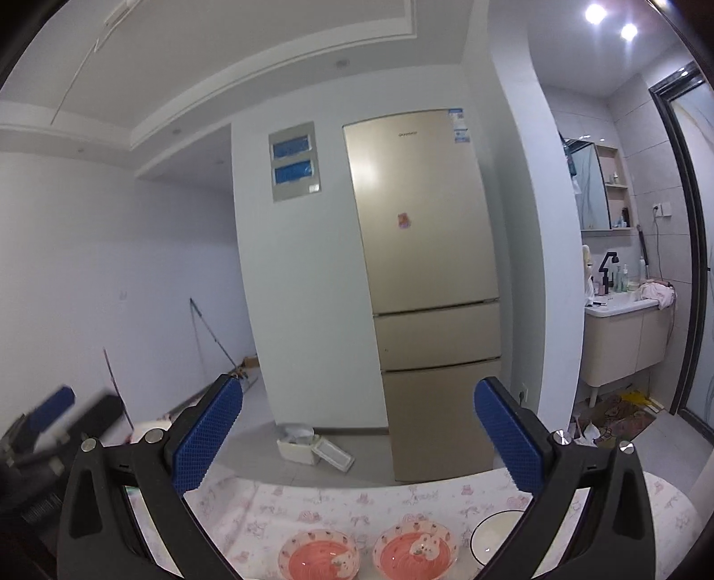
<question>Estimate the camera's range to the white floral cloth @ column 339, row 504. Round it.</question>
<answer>42 cm.</answer>
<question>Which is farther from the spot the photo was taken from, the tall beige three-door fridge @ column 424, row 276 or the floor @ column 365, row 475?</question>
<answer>The floor.</answer>
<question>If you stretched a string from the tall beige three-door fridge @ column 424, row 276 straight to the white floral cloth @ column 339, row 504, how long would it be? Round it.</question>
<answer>84 cm.</answer>
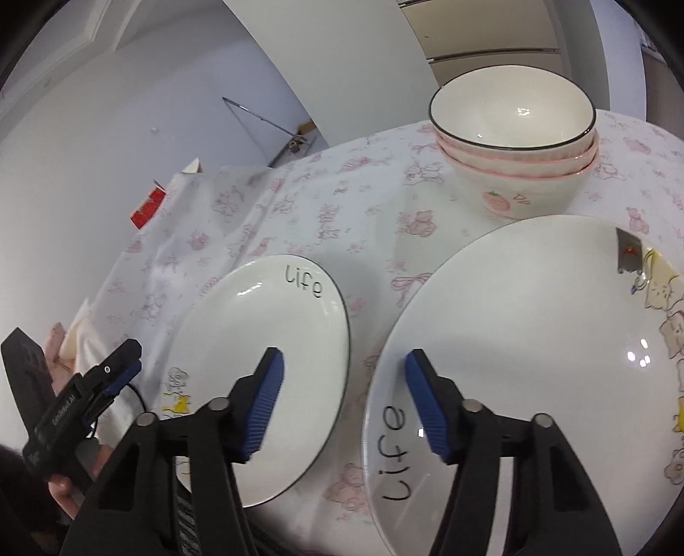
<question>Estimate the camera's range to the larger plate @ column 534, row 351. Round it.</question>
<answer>11 cm.</answer>
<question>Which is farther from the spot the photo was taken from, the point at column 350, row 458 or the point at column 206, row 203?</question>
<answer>The point at column 206, row 203.</answer>
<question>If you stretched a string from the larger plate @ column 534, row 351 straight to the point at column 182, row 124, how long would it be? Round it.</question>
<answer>287 cm.</answer>
